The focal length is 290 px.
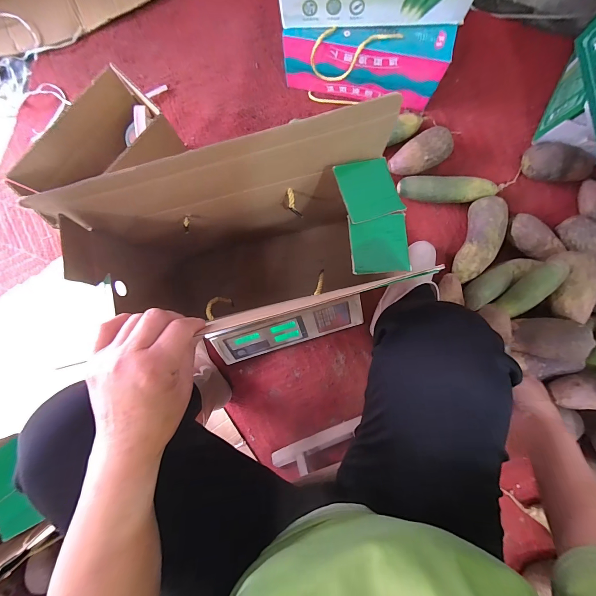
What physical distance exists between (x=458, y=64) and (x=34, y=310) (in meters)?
1.29

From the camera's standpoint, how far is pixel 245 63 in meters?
0.72

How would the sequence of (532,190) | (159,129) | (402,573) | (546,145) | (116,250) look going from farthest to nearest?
(532,190) → (546,145) → (159,129) → (116,250) → (402,573)

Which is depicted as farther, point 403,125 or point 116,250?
point 403,125

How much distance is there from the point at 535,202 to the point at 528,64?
309mm

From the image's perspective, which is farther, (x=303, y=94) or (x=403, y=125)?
(x=303, y=94)

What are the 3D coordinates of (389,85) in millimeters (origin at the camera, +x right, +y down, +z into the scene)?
(205, -475, 644)

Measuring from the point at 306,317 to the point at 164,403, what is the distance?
43.6 centimetres

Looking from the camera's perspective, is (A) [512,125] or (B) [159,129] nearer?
(B) [159,129]

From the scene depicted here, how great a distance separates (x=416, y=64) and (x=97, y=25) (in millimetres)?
810

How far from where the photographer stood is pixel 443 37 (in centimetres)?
55.5

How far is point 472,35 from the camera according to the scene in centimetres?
65.3

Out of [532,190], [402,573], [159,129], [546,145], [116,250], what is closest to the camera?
[402,573]

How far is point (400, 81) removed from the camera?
2.055 feet

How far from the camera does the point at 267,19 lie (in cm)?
71.7

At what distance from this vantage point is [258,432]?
69.6cm

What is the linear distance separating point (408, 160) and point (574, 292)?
0.42m

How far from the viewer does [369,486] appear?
1.115 feet

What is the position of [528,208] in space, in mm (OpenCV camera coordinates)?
(542, -210, 679)

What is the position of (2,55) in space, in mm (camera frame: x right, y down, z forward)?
(-761, -625, 743)

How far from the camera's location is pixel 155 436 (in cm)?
21.6

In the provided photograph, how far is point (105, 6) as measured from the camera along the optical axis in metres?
0.74

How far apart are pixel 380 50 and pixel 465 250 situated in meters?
0.44
